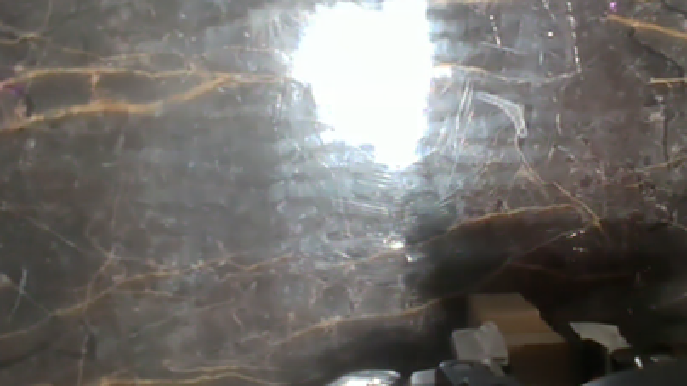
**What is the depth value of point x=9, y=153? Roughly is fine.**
29cm.

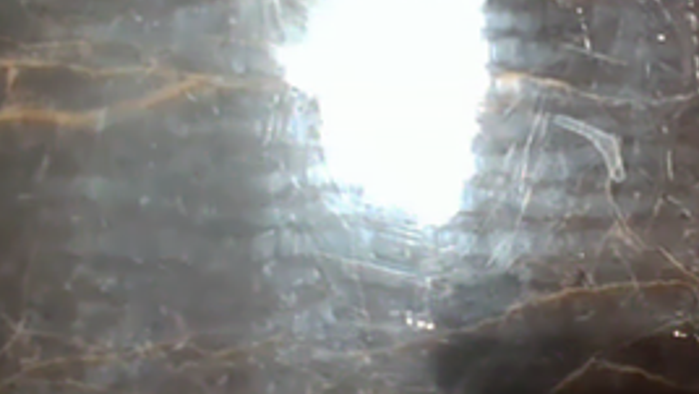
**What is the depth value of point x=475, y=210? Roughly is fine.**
30cm.

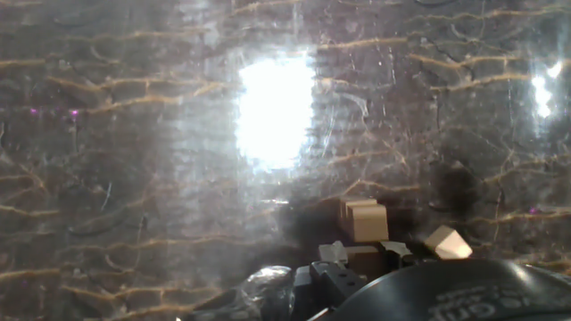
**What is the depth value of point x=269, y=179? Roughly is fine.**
29cm.

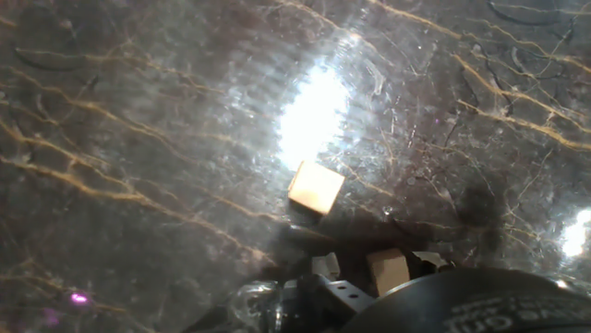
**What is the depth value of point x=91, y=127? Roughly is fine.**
26cm.

